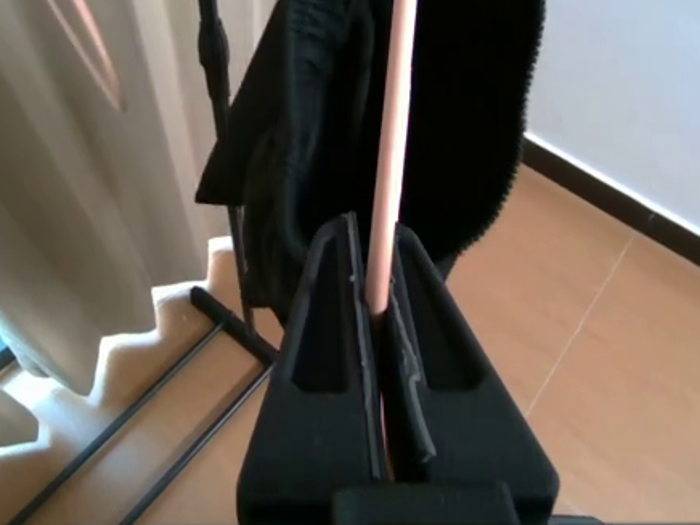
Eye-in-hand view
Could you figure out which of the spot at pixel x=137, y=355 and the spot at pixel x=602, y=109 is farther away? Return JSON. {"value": "spot at pixel x=602, y=109"}
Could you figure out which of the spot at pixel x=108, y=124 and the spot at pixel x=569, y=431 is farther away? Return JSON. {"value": "spot at pixel x=569, y=431"}
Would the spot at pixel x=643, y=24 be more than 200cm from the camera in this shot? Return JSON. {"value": false}
